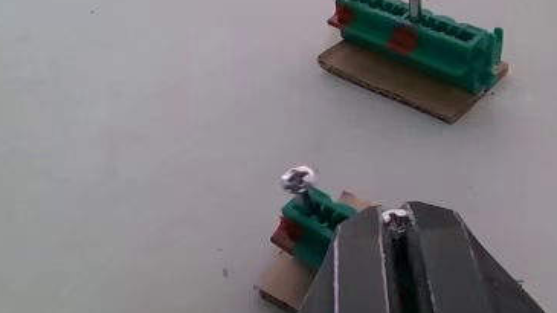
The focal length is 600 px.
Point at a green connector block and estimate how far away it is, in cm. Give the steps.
Position in the image: (441, 46)
Opposite edges: (408, 63), (424, 9)
Size in pixels = √((424 − 408)² + (63 − 9)²) = 56 px
Real size ≈ 1.5 cm
Distance from the camera = focal length × real size / size in pixels = 600 × 1.5 / 56 = 16.1 cm
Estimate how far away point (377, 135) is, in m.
0.150
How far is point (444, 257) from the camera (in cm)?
7.9
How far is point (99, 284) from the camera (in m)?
0.123
